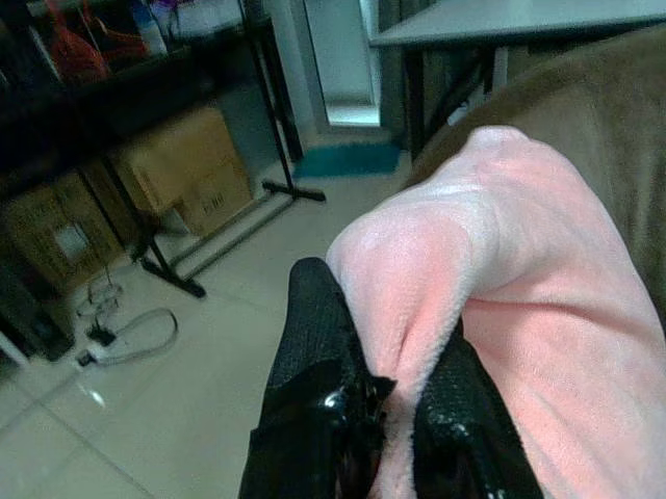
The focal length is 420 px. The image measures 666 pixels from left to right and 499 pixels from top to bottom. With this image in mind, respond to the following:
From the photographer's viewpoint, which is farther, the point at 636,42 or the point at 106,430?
the point at 106,430

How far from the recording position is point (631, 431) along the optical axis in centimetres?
9.8

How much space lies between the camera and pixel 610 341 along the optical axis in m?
0.109

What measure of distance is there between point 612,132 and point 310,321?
1.688 ft

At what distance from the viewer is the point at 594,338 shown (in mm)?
108

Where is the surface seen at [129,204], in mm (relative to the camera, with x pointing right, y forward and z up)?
(-628, 1283, 127)

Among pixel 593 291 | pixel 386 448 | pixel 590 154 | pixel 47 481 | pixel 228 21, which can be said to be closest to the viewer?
pixel 386 448

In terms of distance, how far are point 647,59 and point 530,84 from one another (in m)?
0.119

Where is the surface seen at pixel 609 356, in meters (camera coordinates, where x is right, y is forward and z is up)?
(0.070, 0.107, -0.028)

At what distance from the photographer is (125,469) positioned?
95.0 centimetres

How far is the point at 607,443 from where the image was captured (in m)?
0.094

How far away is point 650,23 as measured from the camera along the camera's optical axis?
56.2cm

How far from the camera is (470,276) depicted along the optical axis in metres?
0.066

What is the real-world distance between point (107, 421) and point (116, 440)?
0.229 feet

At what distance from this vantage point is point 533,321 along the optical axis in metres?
0.108

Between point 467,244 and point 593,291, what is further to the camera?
point 593,291

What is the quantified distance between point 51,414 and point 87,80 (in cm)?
90.5

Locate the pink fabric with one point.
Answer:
(490, 269)
